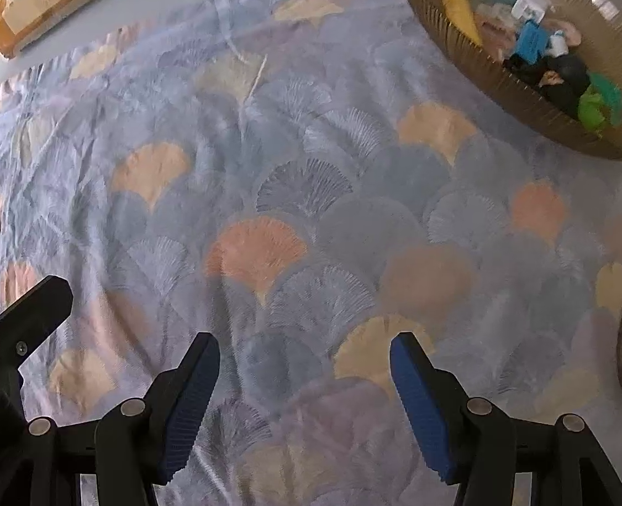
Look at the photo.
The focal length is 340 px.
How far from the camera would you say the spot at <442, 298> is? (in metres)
0.183 m
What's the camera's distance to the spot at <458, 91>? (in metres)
0.210 m
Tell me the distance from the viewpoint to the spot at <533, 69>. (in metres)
0.180 m
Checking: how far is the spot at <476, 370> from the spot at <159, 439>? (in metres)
0.172 m
